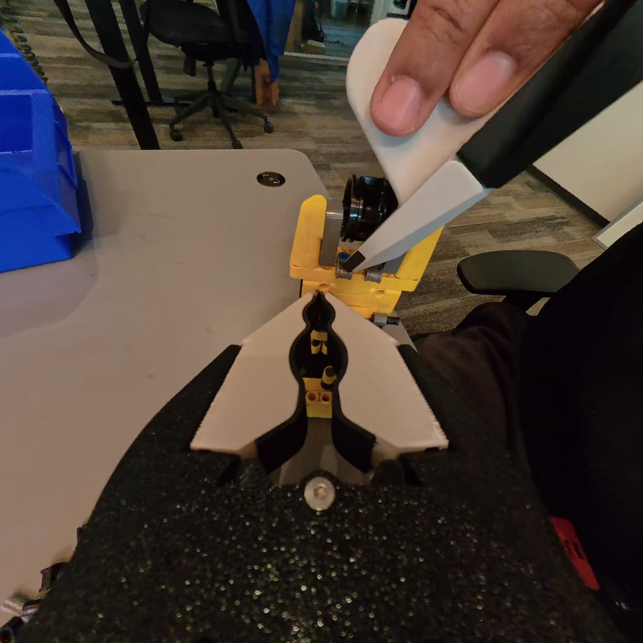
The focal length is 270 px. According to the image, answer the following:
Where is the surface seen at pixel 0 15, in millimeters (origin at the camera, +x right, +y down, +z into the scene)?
(-2952, -2813, 2483)

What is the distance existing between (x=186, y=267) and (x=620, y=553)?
435mm

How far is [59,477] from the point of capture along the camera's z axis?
0.475ft

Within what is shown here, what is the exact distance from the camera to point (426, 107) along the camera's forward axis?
0.080 meters

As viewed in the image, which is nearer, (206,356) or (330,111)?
(206,356)

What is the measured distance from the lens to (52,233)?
0.201 metres

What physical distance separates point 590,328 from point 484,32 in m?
0.295

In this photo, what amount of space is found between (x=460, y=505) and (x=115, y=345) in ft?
0.724

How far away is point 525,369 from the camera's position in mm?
327

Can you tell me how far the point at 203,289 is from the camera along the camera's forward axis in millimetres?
227

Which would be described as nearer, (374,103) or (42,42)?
(374,103)

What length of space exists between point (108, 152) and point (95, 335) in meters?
0.259

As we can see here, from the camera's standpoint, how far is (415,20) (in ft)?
0.233

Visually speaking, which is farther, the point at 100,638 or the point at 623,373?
the point at 623,373

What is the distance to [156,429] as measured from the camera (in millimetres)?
67

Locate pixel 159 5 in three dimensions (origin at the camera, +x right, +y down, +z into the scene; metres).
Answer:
(-0.860, -1.679, 1.433)

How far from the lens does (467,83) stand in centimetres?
7.3
